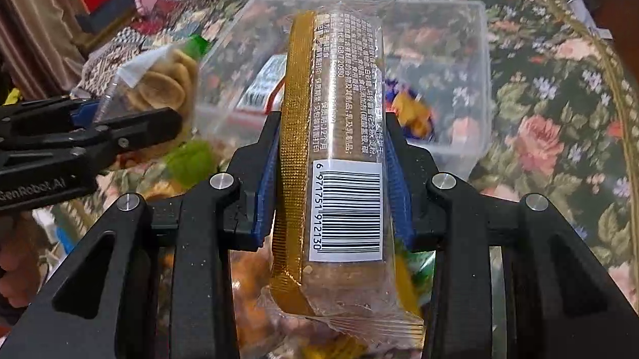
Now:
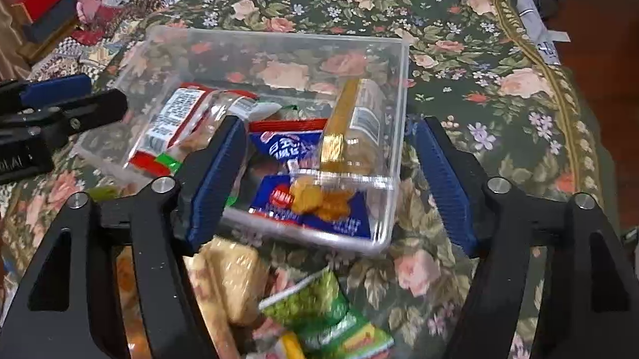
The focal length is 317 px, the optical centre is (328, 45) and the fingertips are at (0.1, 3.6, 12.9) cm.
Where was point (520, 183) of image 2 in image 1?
[578, 128]
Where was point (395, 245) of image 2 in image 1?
[480, 180]
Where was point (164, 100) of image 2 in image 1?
[257, 65]
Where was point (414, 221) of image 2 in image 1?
[493, 159]
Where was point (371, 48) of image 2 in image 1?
[451, 13]
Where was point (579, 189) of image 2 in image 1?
[626, 135]
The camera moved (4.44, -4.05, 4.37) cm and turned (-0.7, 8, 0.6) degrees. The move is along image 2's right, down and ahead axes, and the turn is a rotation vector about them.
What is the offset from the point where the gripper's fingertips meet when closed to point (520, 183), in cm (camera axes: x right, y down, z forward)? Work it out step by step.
In image 1: (578, 128)
Lens distortion: too large to triangulate
Depth by eye ≈ 20.3 cm
Right of the camera ≈ 15.5 cm
Down from the camera ≈ 11.1 cm
Offset = (right, down, depth) - fingertips = (15.5, 11.1, 20.3) - (0.1, 3.6, 12.9) = (15.4, 7.5, 7.4) cm
Between the fingers? no
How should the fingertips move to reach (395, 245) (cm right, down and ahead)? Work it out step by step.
In image 1: (480, 180)
Lens distortion: too large to triangulate
Depth by eye ≈ 20.0 cm
Right of the camera ≈ 5.0 cm
Down from the camera ≈ 15.0 cm
Offset = (right, down, depth) - fingertips = (5.0, 15.0, 20.0) - (0.1, 3.6, 12.9) = (4.9, 11.4, 7.1) cm
Between the fingers? no
